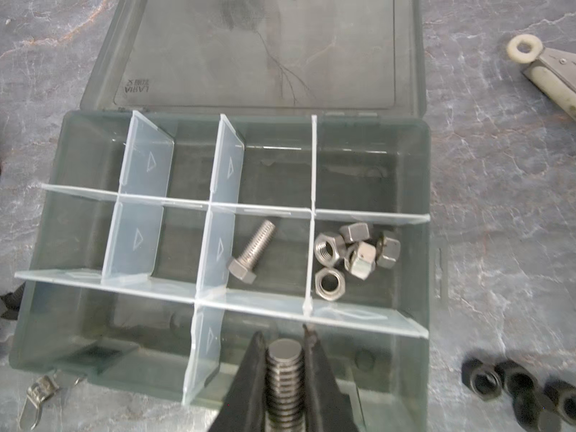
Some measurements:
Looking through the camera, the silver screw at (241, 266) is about 195 millimetres away.
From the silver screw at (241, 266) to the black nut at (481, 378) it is 192 millimetres.
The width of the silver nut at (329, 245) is 24 millimetres.
